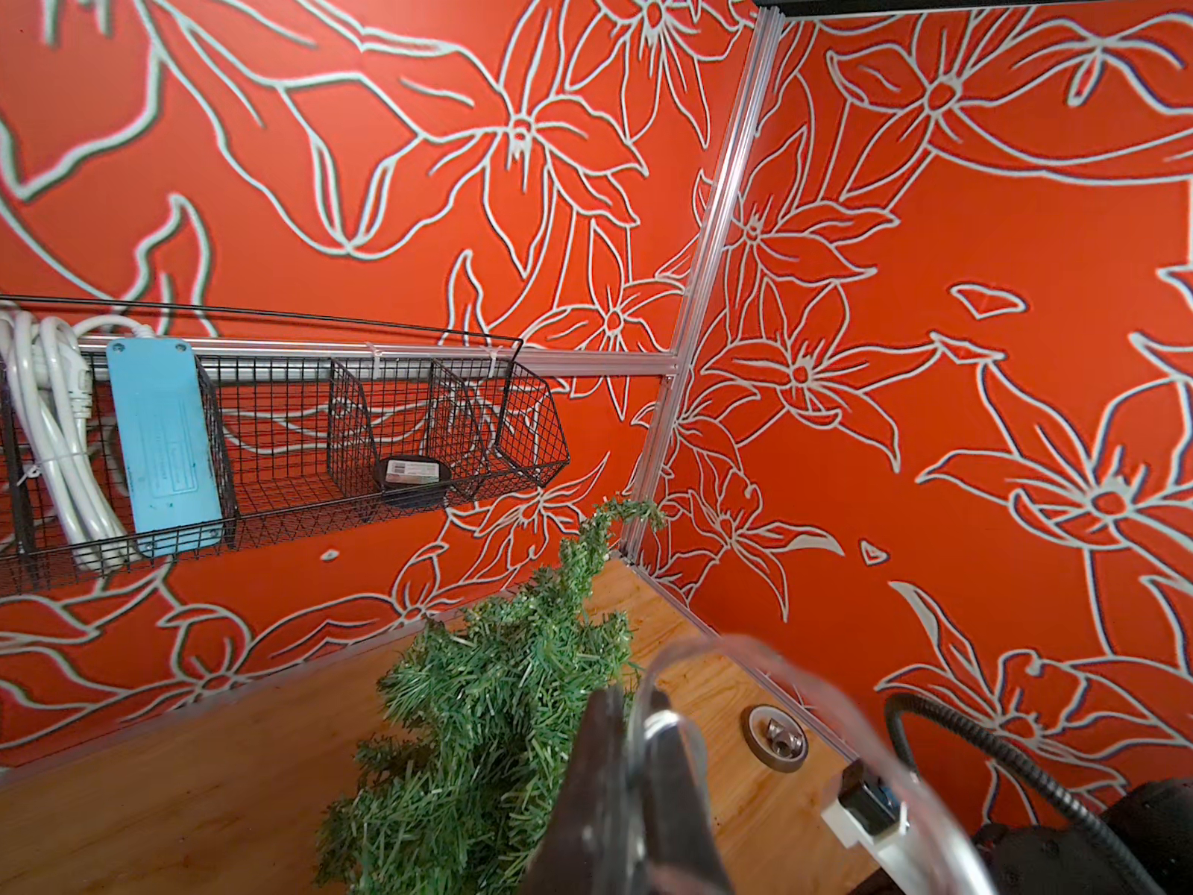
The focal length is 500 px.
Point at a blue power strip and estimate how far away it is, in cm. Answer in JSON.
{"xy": [149, 365], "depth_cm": 39.0}
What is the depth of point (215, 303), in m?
0.46
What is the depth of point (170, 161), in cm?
40.5
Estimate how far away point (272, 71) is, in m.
0.43
